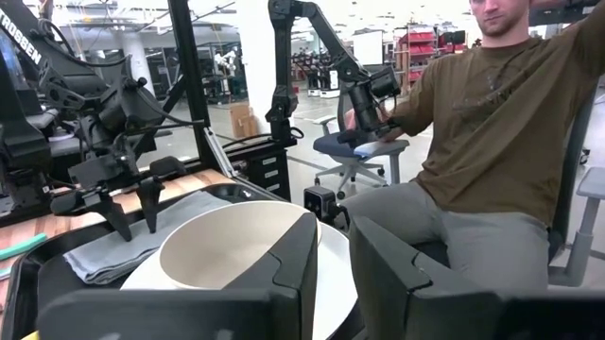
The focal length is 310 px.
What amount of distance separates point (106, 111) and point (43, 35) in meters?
0.155

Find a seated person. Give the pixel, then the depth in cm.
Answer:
(477,142), 62.6 cm

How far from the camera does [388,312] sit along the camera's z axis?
0.069 m

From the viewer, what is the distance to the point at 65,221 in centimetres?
54.9

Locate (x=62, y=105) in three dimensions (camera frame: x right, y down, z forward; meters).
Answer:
(-0.356, -0.099, 0.445)

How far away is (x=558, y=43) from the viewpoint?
0.530 meters

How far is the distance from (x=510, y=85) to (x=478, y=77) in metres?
0.063

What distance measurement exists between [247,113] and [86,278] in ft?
10.765

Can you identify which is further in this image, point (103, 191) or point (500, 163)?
point (500, 163)

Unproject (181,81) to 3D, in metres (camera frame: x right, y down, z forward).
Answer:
(-0.277, -0.205, 0.685)

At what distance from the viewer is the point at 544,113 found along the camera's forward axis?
0.550 metres

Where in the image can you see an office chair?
[354, 156]

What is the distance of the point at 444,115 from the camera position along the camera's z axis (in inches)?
26.71

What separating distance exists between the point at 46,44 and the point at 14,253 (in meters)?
0.319

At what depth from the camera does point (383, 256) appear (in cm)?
7.2

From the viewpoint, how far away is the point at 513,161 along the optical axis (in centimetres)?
59.0

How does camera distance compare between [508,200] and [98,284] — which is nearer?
[98,284]

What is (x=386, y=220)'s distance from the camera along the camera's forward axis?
737 mm

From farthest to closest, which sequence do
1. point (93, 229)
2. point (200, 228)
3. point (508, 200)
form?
point (508, 200)
point (93, 229)
point (200, 228)
